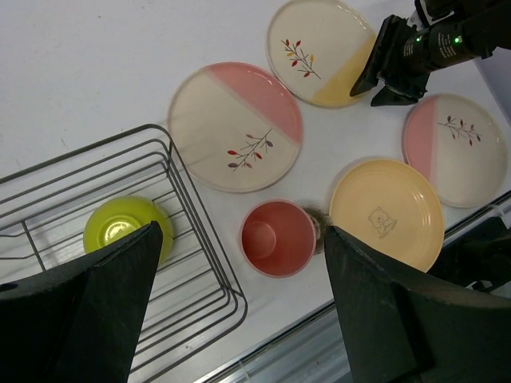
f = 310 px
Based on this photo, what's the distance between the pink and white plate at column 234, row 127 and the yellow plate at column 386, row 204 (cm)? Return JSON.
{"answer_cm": 27.8}

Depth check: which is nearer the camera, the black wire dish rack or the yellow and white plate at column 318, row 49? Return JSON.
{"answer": "black wire dish rack"}

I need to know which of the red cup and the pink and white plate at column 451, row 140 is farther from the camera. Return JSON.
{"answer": "pink and white plate"}

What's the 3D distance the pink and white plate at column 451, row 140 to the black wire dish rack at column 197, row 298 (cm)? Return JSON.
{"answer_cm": 51.1}

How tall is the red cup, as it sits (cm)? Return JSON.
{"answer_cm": 12.1}

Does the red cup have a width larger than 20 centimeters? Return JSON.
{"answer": false}

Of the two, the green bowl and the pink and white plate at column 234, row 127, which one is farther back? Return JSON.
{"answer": "pink and white plate"}

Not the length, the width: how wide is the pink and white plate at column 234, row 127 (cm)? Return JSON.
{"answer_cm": 20.3}

